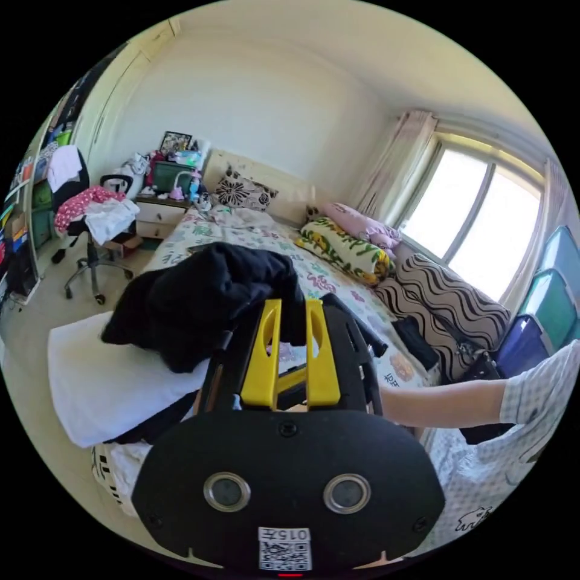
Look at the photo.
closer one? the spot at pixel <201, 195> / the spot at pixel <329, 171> The spot at pixel <201, 195>
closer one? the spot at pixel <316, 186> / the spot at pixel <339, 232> The spot at pixel <339, 232>
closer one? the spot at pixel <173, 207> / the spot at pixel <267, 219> The spot at pixel <173, 207>
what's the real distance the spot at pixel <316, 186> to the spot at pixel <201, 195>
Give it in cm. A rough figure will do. 158 centimeters
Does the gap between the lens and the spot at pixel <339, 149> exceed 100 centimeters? Yes
